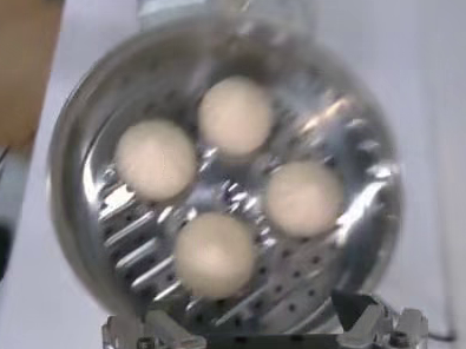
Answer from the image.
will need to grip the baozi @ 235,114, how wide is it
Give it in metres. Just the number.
0.075

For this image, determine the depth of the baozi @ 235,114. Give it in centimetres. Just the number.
37.4

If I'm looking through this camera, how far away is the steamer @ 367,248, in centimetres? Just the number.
35.3

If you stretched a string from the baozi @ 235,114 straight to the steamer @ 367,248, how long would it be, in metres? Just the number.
0.176

